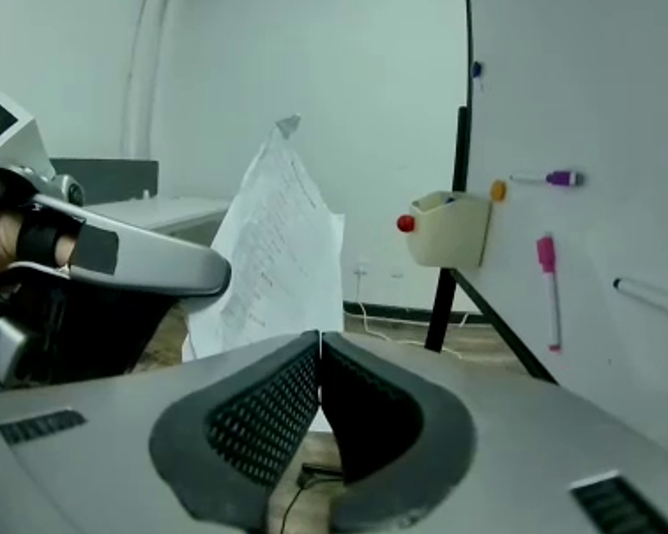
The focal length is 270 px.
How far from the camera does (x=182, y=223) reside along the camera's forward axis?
1.18m

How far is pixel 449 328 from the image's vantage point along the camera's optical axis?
1.94 m

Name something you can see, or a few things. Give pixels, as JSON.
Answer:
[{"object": "paper", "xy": [276, 230]}]

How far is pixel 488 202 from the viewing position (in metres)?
0.36

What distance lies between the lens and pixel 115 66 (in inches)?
43.83

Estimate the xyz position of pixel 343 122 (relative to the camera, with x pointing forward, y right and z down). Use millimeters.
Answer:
(1492, 69, -882)

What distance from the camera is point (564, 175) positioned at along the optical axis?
0.646 feet

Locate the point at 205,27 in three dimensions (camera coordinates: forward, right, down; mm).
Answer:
(1316, -945, -1690)

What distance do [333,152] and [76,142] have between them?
1.62 m

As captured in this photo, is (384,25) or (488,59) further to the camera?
(384,25)

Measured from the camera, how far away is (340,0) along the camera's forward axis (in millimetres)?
1193

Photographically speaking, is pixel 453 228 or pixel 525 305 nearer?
pixel 525 305

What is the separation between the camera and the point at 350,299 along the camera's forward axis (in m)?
1.92

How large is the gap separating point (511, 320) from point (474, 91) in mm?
389

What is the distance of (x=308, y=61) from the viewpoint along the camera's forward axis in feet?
4.47

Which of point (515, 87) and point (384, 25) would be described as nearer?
point (515, 87)

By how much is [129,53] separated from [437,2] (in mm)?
2160

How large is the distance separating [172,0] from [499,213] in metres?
2.50
